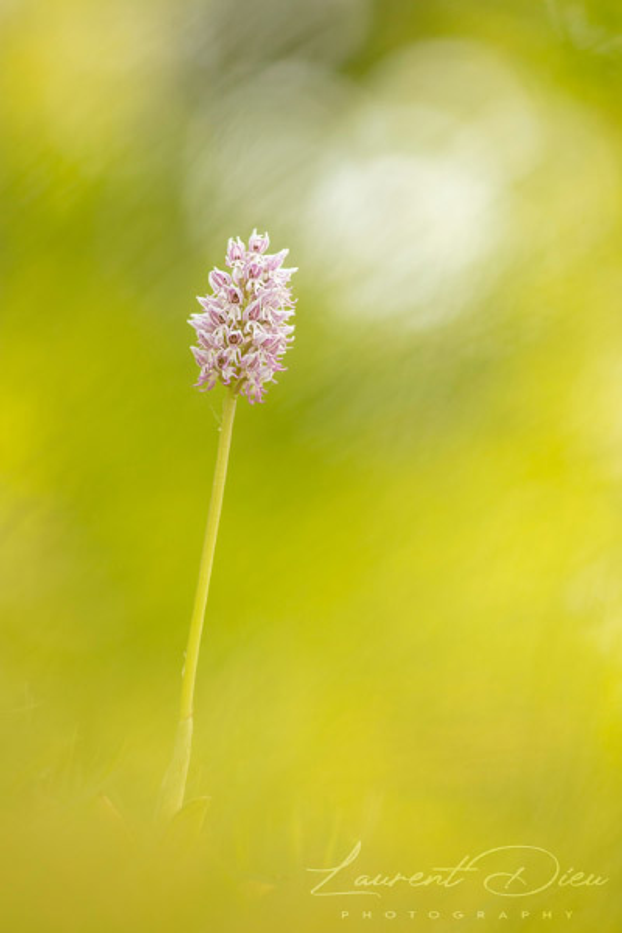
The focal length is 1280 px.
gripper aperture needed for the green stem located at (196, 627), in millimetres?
5 mm.
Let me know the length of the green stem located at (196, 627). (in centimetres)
18.0 cm.
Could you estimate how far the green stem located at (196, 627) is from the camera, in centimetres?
54.2 cm.
